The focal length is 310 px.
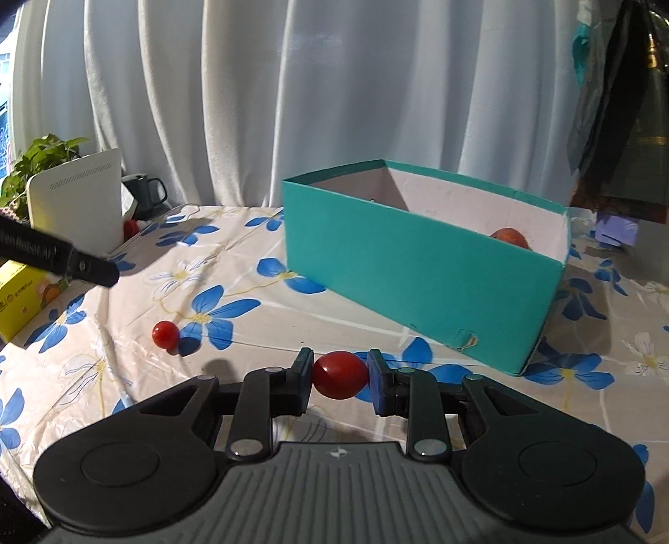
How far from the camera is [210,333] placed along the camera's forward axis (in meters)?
0.274

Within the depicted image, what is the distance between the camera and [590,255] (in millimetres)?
437

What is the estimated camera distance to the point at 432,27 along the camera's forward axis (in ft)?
1.259

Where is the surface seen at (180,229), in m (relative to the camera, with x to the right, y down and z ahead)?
(-0.282, -0.093, 0.499)

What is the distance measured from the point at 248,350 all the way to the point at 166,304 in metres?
0.132

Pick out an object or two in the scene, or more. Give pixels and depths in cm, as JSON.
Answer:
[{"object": "small red tomato", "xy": [340, 375], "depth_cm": 11.8}]

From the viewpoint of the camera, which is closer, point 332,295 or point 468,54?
point 332,295

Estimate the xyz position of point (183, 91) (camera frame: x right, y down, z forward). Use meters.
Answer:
(-0.309, -0.380, 0.479)

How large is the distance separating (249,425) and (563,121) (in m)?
0.661

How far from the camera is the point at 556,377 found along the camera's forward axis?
21.6cm

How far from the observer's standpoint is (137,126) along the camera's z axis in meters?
0.518

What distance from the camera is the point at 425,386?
0.083m

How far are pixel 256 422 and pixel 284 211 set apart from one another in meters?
0.298

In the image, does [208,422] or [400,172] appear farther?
[400,172]

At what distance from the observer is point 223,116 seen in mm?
478

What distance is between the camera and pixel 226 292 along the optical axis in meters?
0.333

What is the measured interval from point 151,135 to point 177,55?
190mm

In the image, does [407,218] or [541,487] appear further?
[407,218]
